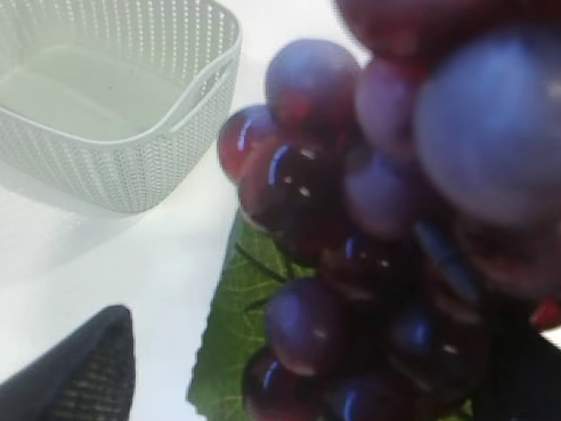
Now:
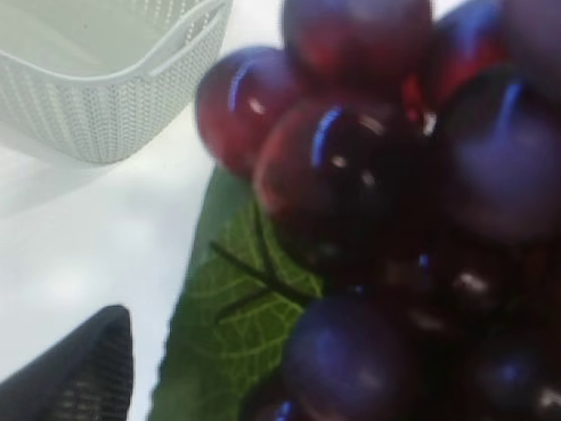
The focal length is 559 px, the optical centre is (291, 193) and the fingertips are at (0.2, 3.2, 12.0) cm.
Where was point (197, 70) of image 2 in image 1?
[213, 120]
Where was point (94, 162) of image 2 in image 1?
[127, 212]
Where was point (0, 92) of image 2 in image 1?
[41, 159]
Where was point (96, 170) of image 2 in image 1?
[130, 219]
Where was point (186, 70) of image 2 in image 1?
[202, 122]
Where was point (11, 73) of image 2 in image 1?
[51, 143]
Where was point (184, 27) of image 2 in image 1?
[198, 86]
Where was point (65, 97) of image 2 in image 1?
[98, 159]
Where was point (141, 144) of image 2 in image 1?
[168, 192]
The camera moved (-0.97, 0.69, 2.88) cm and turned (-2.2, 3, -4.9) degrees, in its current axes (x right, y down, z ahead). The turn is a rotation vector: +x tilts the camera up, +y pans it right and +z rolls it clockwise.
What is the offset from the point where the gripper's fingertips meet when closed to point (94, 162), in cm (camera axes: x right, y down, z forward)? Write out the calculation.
In image 1: (127, 212)
Lens distortion: small
With the camera's turn undone = (127, 212) rotated by (2.2, -3, 4.9) degrees = (95, 175)
Disparity in y = 175 − 162 = 13 px
Pixels from centre = 175 − 193 = -18 px
Depth = (focal length × move down − pixels from centre × move ahead) ÷ disparity = (559 × 0.69 − (-18) × 2.88) ÷ 13 = (385.71 − (-51.84)) ÷ 13 = 437.55 ÷ 13 = 33.7 cm
Right of the camera = (x − centre x) × depth ÷ focal length = (94 − 291) × 33.7 ÷ 559 = -11.9 cm
Down from the camera = (y − centre y) × depth ÷ focal length = (162 − 193) × 33.7 ÷ 559 = -1.9 cm
From the fingertips = (right, down, depth) − fingertips = (-11.9, -1.9, 33.7) − (0.2, 3.2, 12.0) = (-12.1, -5.1, 21.7) cm
Would closing now pinch that exact spot? no
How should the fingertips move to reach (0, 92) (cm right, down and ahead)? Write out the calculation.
In image 1: (41, 159)
Lens distortion: small
With the camera's turn undone = (41, 159) rotated by (2.2, -3, 4.9) degrees = (9, 113)
Disparity in y = 113 − 92 = 21 px
Pixels from centre = 113 − 193 = -80 px
Depth = (focal length × move down − pixels from centre × move ahead) ÷ disparity = (559 × 0.69 − (-80) × 2.88) ÷ 21 = (385.71 − (-230.4)) ÷ 21 = 616.11 ÷ 21 = 29.3 cm
Right of the camera ≈ -15.1 cm
Down from the camera ≈ -5.2 cm
From the fingertips = (right, down, depth) − fingertips = (-15.1, -5.2, 29.3) − (0.2, 3.2, 12.0) = (-15.3, -8.4, 17.3) cm
Would closing now pinch that exact spot? no
